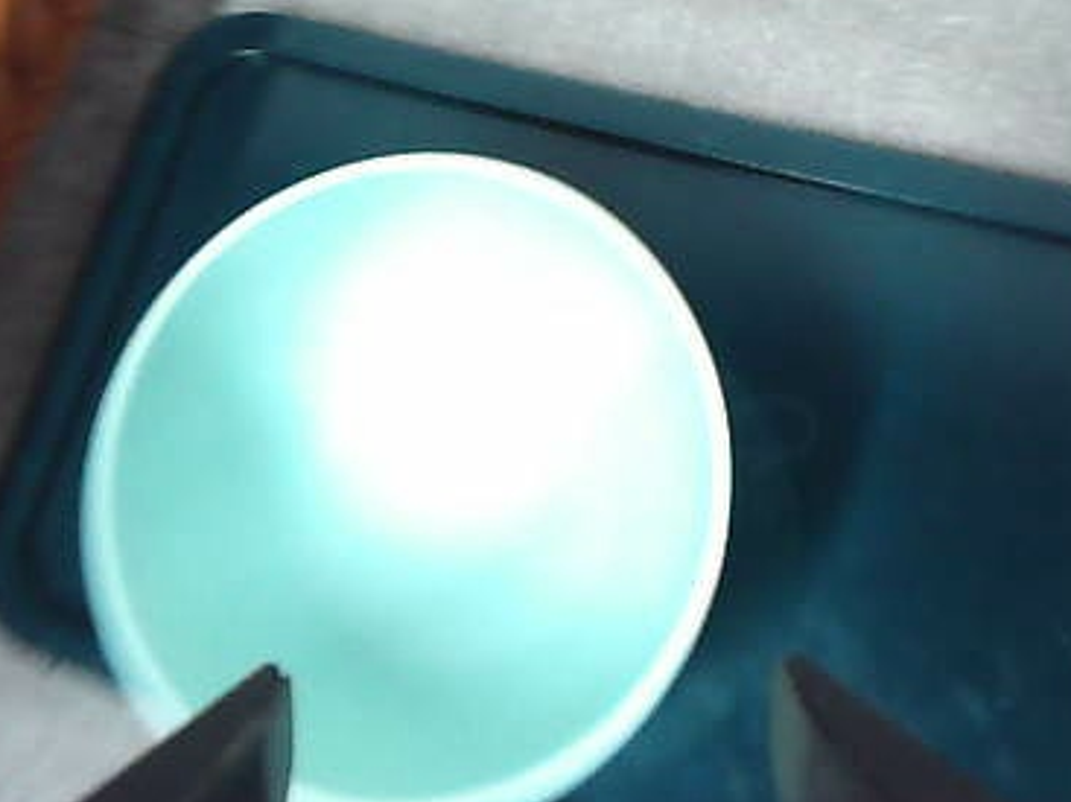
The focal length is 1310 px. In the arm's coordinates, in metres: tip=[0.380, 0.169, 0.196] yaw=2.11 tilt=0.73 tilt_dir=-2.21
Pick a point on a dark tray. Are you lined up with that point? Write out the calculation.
Dark tray: at (1022, 401)
Spot straight below the gripper: (771, 749)
Offset right in the picture ≈ 0.053 m
Offset up in the picture ≈ 0.067 m
Picture right, in the arm's axes = (cos(yaw), sin(yaw)) = (cos(2.11), sin(2.11)) = (-0.513, 0.858)
Picture up, in the arm's axes = (-sin(yaw), cos(yaw)) = (-0.858, -0.513)
Move = offset right × picture right + offset up × picture up = 0.053 × (-0.513, 0.858) + 0.067 × (-0.858, -0.513) = (-0.085, 0.011) m
Target = tip + move = (0.380, 0.169) + (-0.085, 0.011) = (0.295, 0.180) m
Distance to move = √((-0.085)² + 0.011²) = 0.086 m
Lined up (within 0.02 m)? 0.086 ≥ 0.02, so no
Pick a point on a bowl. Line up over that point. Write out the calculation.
Bowl: at (407, 450)
Spot straight below the gripper: (771, 749)
Offset right in the picture ≈ -0.077 m
Offset up in the picture ≈ 0.064 m
Picture right, in the arm's axes = (cos(yaw), sin(yaw)) = (cos(2.11), sin(2.11)) = (-0.513, 0.858)
Picture up, in the arm's axes = (-sin(yaw), cos(yaw)) = (-0.858, -0.513)
Move = offset right × picture right + offset up × picture up = -0.077 × (-0.513, 0.858) + 0.064 × (-0.858, -0.513) = (-0.015, -0.099) m
Target = tip + move = (0.380, 0.169) + (-0.015, -0.099) = (0.365, 0.070) m
Distance to move = √((-0.015)² + (-0.099)²) = 0.100 m
Lined up already (within 0.02 m)? 0.100 ≥ 0.02, so no
